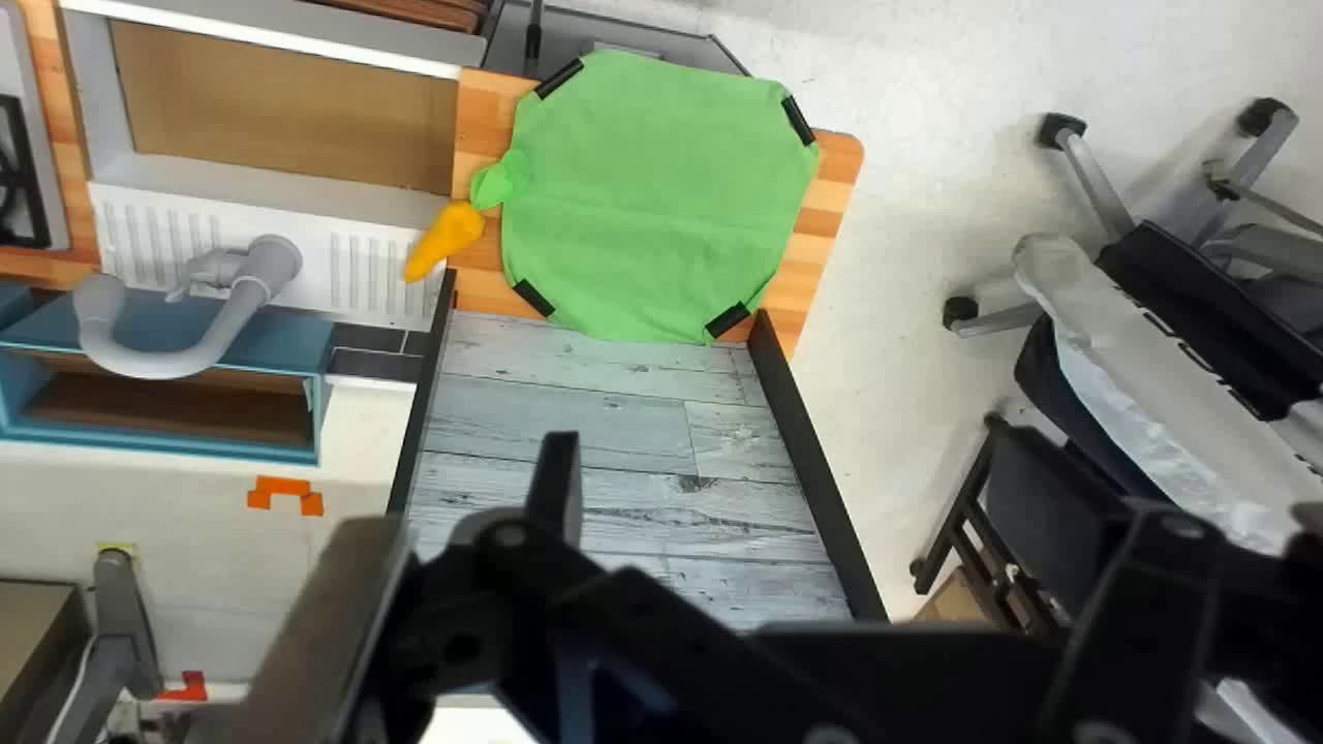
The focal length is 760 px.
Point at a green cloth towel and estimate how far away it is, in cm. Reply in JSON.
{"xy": [662, 196], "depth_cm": 76.0}
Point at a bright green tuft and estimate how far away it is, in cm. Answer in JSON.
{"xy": [495, 184], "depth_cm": 73.8}
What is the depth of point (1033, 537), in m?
0.14
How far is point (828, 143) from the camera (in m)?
0.76
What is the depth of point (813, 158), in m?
0.73
